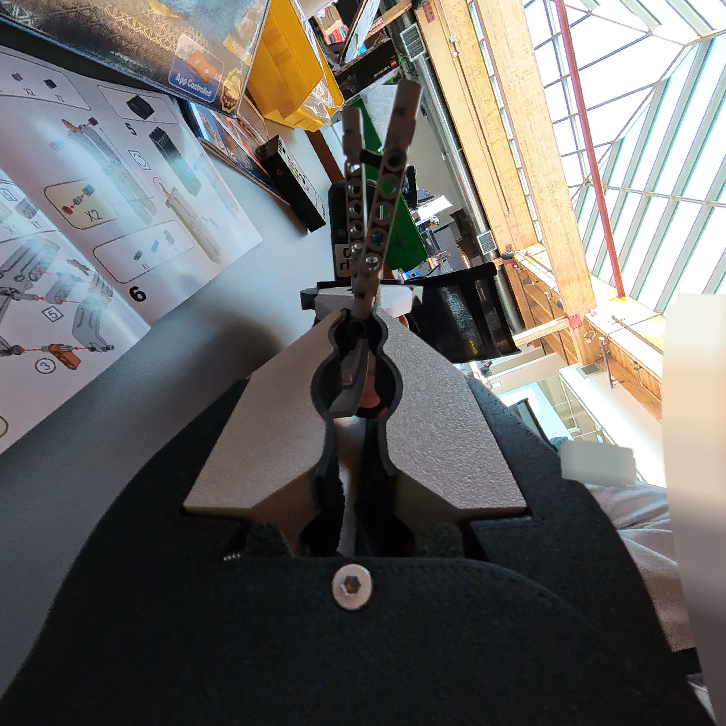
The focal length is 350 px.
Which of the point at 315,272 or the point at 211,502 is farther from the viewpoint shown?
the point at 315,272

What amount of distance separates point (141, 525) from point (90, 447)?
0.287ft

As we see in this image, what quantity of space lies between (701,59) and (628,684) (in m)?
7.453

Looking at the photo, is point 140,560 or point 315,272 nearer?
point 140,560

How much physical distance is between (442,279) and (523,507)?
1106 mm

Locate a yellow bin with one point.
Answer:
[289,63]

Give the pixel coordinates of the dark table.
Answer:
(37, 445)

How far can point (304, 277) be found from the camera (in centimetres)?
38.7

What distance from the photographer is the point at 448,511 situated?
6.6cm

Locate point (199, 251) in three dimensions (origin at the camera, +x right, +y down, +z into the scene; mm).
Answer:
(-103, -72, 216)

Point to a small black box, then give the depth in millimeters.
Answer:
[295, 184], 407 millimeters

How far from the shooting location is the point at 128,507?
0.066 metres

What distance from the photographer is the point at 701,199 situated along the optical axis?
485.1 cm

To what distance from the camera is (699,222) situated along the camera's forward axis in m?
4.871

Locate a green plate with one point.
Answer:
(403, 229)

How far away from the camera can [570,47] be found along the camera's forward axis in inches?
185.55

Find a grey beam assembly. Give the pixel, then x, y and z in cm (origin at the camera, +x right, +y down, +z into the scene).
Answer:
[383, 213], at (0.7, -4.9, 10.9)

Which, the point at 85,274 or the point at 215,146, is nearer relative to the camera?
the point at 85,274

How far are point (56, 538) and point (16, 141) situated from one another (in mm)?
150

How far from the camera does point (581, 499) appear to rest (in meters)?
0.067

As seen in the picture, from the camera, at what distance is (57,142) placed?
0.148 metres

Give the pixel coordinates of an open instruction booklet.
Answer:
[59,220]

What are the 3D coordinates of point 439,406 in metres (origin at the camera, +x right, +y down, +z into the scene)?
(0.019, 0.010, 0.087)
